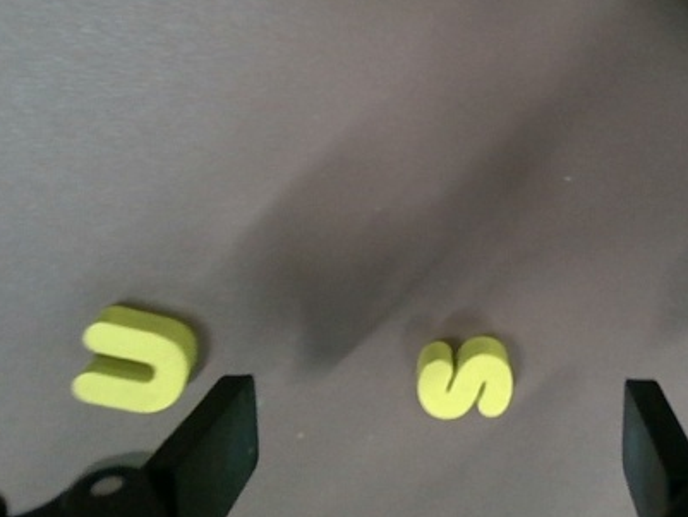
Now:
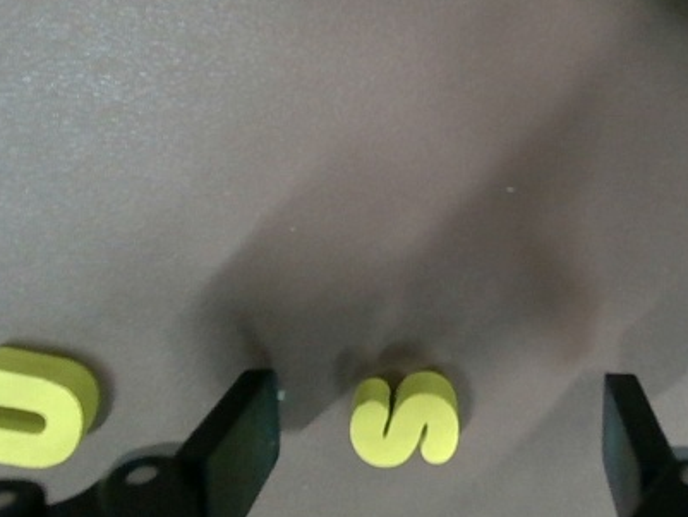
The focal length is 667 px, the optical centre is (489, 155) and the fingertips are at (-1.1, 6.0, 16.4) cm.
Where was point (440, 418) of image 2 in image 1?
[496, 377]
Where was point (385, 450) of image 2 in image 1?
[447, 404]
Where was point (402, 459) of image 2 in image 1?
[461, 412]
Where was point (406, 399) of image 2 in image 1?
[468, 360]
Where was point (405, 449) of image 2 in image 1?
[465, 403]
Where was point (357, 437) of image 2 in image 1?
[424, 392]
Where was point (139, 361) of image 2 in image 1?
[229, 321]
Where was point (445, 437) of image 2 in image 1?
[500, 394]
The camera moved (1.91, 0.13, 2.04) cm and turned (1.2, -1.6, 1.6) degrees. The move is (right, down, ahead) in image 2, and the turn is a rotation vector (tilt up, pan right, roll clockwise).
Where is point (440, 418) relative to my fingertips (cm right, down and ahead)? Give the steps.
In image 1: (496, 377)
Lens distortion: small
Corrected for the turn = (496, 377) rotated by (-1.2, 1.6, -1.6) degrees = (521, 392)
Parallax in x = 521 - 440 = 81 px
Pixels from centre = 521 - 489 = 32 px
Depth = (focal length * move right - pixels from centre * move ahead) / parallax = (667 * 1.91 - 32 * 2.04) / 81 = (1273.97 - 65.28) / 81 = 1208.69 / 81 = 14.9 cm
Right of the camera = (x - centre x) * depth / focal length = (440 - 489) * 14.9 / 667 = -1.1 cm
Down from the camera = (y - centre y) * depth / focal length = (418 - 155) * 14.9 / 667 = 5.9 cm
From the fingertips = (right, down, depth) - fingertips = (-1.1, 5.9, 14.9) - (-1.1, 6.0, 16.4) = (0.0, -0.1, -1.5) cm
Would closing now pinch that exact spot? yes
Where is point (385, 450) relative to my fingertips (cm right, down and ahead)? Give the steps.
In image 1: (447, 404)
Lens distortion: small
Corrected for the turn = (447, 404) rotated by (-1.2, 1.6, -1.6) degrees = (473, 421)
Parallax in x = 473 - 385 = 88 px
Pixels from centre = 473 - 489 = -16 px
Depth = (focal length * move right - pixels from centre * move ahead) / parallax = (667 * 1.91 - (-16) * 2.04) / 88 = (1273.97 - (-32.64)) / 88 = 1306.61 / 88 = 14.8 cm
Right of the camera = (x - centre x) * depth / focal length = (385 - 489) * 14.8 / 667 = -2.3 cm
Down from the camera = (y - centre y) * depth / focal length = (450 - 155) * 14.8 / 667 = 6.5 cm
From the fingertips = (right, down, depth) - fingertips = (-2.3, 6.5, 14.8) - (-1.1, 6.0, 16.4) = (-1.2, 0.5, -1.6) cm
Would closing now pinch that exact spot? yes
